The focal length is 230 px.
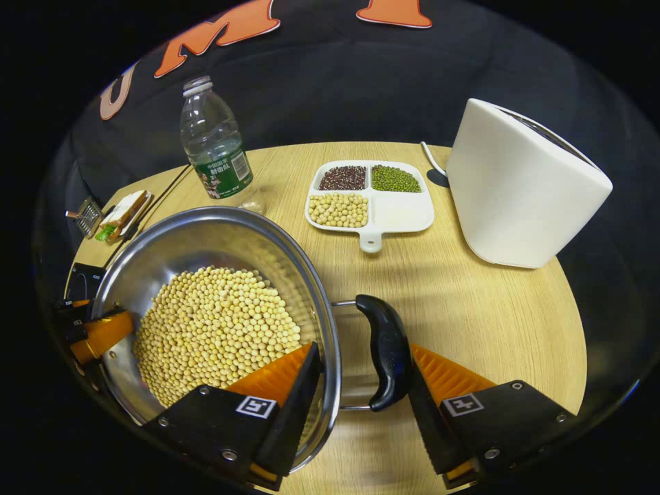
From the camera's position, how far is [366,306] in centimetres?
12.8

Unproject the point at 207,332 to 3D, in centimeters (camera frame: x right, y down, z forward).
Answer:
(-11.5, 8.4, 17.2)

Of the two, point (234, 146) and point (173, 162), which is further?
point (173, 162)

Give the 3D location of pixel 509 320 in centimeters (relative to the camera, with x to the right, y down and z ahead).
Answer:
(16.4, 7.3, 15.0)

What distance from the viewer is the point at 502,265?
189mm

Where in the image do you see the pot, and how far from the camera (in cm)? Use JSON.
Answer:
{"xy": [225, 216], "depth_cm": 17.5}

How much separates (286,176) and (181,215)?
0.609 feet

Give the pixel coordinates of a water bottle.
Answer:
[214, 144]

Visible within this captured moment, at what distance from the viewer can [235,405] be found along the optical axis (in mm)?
58

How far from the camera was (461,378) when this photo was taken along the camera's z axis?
0.243ft

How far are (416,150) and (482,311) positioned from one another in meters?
0.33

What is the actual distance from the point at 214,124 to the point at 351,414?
0.30 m

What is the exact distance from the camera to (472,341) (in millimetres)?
146

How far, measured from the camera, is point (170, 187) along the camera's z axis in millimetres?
379

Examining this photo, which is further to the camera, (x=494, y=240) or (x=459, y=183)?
(x=459, y=183)

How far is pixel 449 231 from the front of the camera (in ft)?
0.74

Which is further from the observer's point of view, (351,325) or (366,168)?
(366,168)

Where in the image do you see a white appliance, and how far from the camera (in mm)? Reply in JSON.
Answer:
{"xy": [520, 185], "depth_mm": 118}

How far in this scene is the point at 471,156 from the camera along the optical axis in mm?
193

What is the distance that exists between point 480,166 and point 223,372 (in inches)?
12.51
